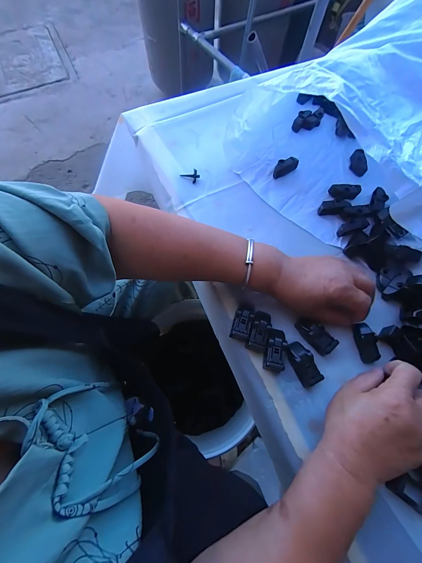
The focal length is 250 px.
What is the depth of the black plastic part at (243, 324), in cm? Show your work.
Edge pixels: (246, 309), (238, 340)
True size ≈ 4.0 cm
Apparent size = √((246 - 238)² + (340 - 309)²) = 32 px
Depth = focal length × true size / apparent size = 250 × 4.0 / 32 = 31.2 cm
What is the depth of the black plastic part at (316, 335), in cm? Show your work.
Edge pixels: (299, 318), (332, 351)
True size ≈ 5.7 cm
Apparent size = √((332 - 299)² + (351 - 318)²) = 47 px
Depth = focal length × true size / apparent size = 250 × 5.7 / 47 = 30.3 cm
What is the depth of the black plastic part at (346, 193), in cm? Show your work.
Edge pixels: (328, 192), (361, 191)
True size ≈ 5.2 cm
Apparent size = √((361 - 328)² + (192 - 191)²) = 33 px
Depth = focal length × true size / apparent size = 250 × 5.2 / 33 = 39.4 cm
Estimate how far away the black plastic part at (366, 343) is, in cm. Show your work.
Edge pixels: (359, 323), (373, 363)
True size ≈ 5.2 cm
Apparent size = √((373 - 359)² + (363 - 323)²) = 42 px
Depth = focal length × true size / apparent size = 250 × 5.2 / 42 = 31.0 cm
